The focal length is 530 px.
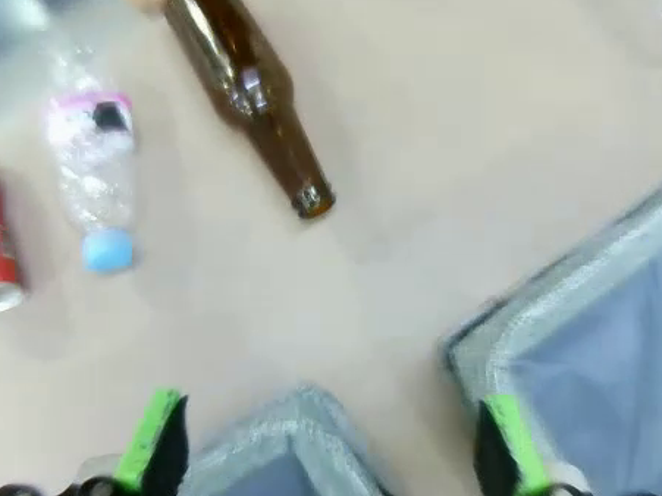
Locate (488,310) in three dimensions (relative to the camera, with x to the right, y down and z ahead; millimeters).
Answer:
(101, 39, 329)

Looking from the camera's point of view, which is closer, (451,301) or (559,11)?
(451,301)

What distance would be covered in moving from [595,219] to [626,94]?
10.8 cm

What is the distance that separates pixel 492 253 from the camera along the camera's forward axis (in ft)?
1.106

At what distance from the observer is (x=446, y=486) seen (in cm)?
30.8

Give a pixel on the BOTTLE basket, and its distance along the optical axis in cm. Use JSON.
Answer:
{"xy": [297, 420], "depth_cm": 21.6}

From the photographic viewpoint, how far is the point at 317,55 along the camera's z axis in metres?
0.373

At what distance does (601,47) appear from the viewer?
0.363 meters

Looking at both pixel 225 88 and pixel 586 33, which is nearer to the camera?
pixel 225 88

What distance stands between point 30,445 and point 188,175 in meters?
0.231

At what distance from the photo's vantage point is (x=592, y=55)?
36.2cm

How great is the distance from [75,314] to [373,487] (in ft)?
0.803

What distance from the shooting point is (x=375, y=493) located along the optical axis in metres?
0.214

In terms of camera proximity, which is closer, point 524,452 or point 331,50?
point 524,452

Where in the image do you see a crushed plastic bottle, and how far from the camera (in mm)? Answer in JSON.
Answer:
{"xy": [93, 172], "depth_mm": 330}

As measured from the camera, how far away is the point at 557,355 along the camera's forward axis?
0.315 m

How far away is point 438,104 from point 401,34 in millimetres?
64

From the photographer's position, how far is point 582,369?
313 millimetres

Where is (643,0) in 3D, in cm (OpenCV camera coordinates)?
(27.2, -21.5, 37.0)
